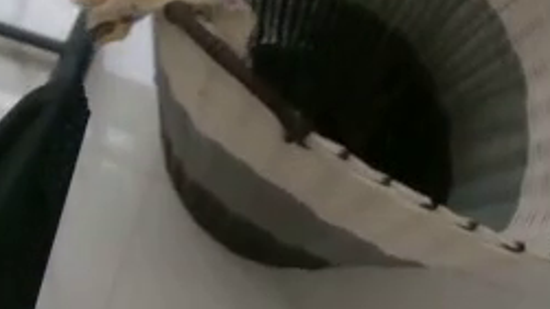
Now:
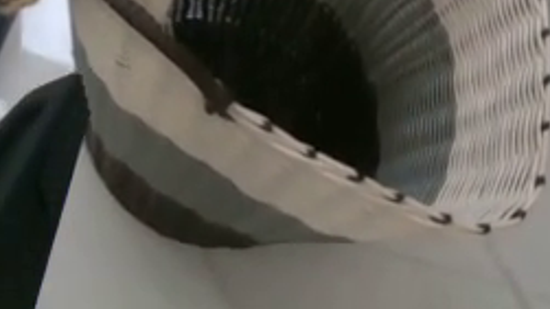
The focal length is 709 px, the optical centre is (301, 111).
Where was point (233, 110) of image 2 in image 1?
[311, 140]
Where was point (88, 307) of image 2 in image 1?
out of view
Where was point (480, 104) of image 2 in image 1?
out of view
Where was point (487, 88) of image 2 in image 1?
out of view
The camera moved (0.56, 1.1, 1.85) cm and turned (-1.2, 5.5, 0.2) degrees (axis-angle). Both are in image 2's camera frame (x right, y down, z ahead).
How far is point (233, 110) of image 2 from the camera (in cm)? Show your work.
Match in image 1: (311, 140)
Lens distortion: small
Without the rotation = (311, 140) rotated by (1.2, -5.5, -0.2) degrees = (243, 125)
Parallax in y = 125 − 110 = 15 px
Pixels from centre = 125 − 111 = 14 px
Depth = (focal length × move down − pixels from centre × move ahead) ÷ parallax = (709 × 1.1 − 14 × 1.85) ÷ 15 = (779.9 − 25.9) ÷ 15 = 754 ÷ 15 = 50.3 cm
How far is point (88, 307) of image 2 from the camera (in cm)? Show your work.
Match in image 1: out of view, so can't triangulate
Depth by eye ≈ 87.4 cm
